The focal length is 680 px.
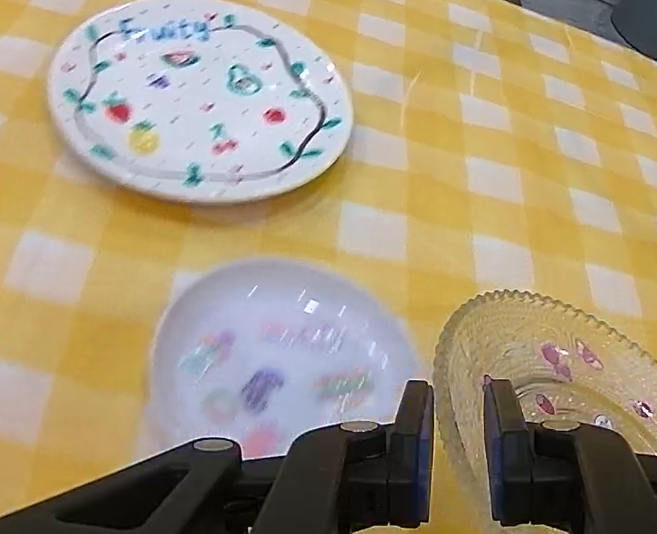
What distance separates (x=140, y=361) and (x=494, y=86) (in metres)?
0.278

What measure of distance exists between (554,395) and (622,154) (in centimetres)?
27.9

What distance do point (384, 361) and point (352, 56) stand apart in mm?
199

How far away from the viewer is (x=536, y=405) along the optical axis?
17.6cm

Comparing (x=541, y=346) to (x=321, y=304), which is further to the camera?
(x=321, y=304)

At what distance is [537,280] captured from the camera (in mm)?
308

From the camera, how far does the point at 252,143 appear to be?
11.76 inches

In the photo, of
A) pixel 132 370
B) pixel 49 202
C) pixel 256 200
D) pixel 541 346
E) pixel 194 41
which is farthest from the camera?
pixel 194 41

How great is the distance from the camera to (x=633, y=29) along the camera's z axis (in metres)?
1.466

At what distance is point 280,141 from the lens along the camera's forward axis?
30.5 centimetres

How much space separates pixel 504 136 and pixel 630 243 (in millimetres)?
94

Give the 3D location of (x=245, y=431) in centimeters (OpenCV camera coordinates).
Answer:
(-2.9, 5.4, 22.0)

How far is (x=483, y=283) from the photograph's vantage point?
11.64 inches

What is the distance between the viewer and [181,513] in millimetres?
79

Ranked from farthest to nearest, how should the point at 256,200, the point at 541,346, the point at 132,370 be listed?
the point at 256,200 > the point at 132,370 > the point at 541,346

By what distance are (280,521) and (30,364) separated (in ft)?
0.552

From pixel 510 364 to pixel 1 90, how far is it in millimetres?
251

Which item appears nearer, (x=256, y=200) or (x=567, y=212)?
(x=256, y=200)

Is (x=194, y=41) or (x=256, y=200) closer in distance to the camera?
(x=256, y=200)

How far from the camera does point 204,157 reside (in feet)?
0.933

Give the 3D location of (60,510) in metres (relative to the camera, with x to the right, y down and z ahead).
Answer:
(-0.036, 0.031, 0.080)

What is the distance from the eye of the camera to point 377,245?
29.3cm

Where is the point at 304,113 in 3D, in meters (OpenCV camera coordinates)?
(-0.013, -0.073, 0.320)
